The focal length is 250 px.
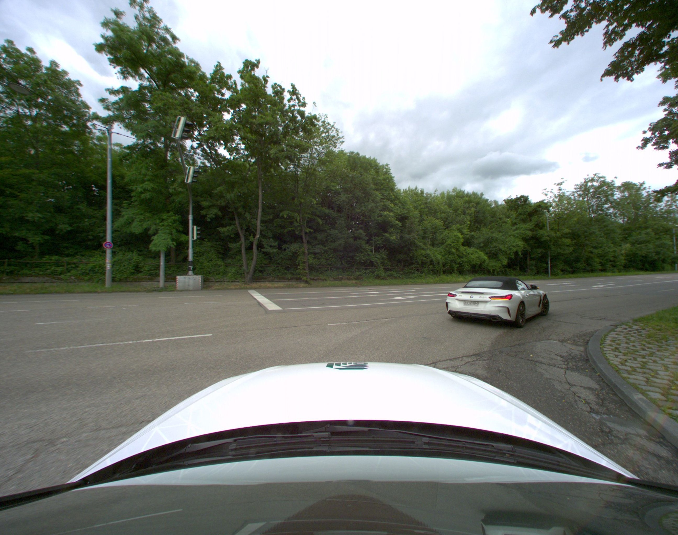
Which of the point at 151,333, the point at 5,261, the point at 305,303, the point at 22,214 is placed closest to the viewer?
the point at 151,333

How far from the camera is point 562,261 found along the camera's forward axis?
36.9 meters

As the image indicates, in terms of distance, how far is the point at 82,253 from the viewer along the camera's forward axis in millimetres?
18153

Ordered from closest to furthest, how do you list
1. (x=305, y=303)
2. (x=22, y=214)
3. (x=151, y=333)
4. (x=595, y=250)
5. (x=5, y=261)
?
(x=151, y=333)
(x=305, y=303)
(x=22, y=214)
(x=5, y=261)
(x=595, y=250)

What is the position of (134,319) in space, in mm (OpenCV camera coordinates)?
(-6228, 1562, 7553)

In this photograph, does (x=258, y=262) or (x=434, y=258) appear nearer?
(x=258, y=262)

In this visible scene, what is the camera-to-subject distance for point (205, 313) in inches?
336

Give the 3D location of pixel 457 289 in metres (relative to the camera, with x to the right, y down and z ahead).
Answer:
(3.29, 0.66, 7.35)

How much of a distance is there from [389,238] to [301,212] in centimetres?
928

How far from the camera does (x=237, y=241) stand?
21.6 meters

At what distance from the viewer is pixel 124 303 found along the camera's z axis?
11187mm

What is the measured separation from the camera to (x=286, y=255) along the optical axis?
840 inches

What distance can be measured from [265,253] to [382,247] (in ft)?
42.9

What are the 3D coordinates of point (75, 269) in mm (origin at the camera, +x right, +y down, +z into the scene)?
(-17108, 243, 16189)

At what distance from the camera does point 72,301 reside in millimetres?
11960

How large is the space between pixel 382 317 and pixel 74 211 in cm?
2219

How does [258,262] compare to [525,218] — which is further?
[525,218]

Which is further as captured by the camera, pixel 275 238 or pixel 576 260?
pixel 576 260

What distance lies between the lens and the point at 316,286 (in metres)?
20.0

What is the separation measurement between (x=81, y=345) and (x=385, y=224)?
2270cm

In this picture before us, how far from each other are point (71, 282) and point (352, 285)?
1837 cm

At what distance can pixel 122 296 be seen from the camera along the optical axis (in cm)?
1406

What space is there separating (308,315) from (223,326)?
252cm
